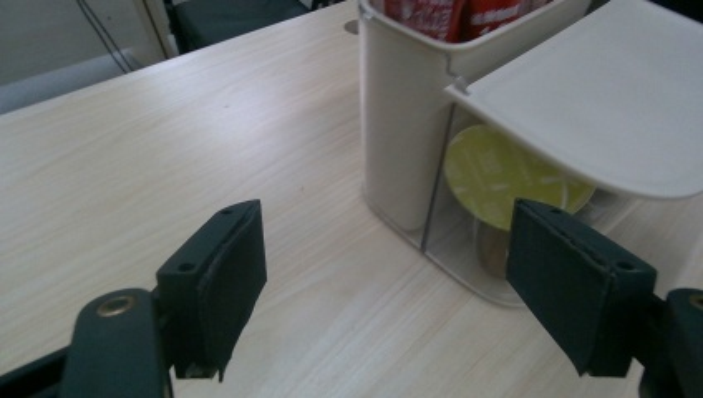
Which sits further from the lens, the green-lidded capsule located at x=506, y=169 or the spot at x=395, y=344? The spot at x=395, y=344.
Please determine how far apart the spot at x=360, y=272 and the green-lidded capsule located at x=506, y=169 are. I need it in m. 0.115 m.
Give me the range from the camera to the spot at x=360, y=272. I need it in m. 0.228 m.
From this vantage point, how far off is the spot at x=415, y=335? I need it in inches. 7.9 in.
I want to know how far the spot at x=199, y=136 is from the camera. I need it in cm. 31.8 cm.
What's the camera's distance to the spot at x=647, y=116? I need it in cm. 14.7 cm.
